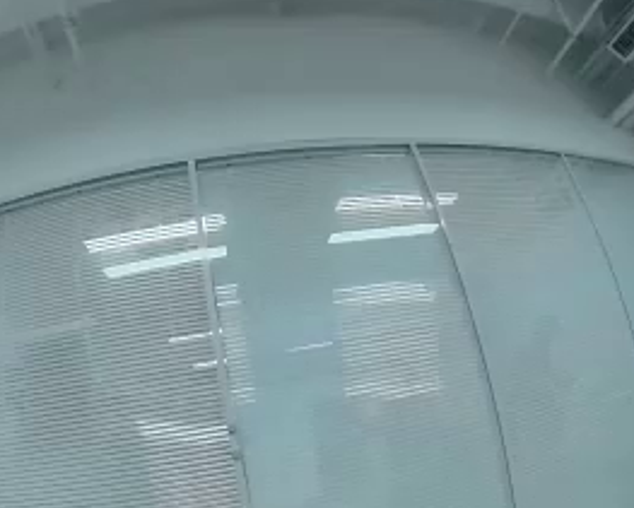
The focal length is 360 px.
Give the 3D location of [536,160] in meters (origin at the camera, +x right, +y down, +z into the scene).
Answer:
(1.331, -0.624, 2.177)

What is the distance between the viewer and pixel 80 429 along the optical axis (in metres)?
1.136

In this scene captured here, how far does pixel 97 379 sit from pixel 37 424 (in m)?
0.338

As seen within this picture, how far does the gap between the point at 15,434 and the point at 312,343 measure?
1336 millimetres

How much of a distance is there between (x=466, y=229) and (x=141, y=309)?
157.1cm

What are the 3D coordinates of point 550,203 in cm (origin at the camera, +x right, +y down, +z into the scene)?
(134.4, -34.7, 203.5)

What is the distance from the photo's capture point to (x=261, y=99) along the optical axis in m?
1.984

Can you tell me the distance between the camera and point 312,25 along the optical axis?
7.761ft

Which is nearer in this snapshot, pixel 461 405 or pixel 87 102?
pixel 461 405

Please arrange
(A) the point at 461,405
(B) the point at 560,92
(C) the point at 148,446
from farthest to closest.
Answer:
1. (B) the point at 560,92
2. (A) the point at 461,405
3. (C) the point at 148,446

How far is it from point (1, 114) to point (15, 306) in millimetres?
1315

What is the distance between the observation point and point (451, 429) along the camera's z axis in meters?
1.372

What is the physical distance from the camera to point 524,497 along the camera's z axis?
1.276 metres

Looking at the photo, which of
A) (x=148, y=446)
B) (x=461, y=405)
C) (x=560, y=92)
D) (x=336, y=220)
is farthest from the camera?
(x=560, y=92)

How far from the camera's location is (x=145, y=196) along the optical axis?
5.463ft

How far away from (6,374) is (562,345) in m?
2.618

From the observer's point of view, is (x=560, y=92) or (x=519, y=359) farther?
(x=560, y=92)

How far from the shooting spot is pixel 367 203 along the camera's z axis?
5.927ft

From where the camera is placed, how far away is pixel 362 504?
1.184 metres

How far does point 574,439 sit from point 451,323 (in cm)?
84.9

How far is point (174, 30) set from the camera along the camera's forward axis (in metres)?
2.207

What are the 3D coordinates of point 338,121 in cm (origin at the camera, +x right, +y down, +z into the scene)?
(11.9, -69.9, 197.6)

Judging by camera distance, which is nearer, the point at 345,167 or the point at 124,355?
the point at 124,355
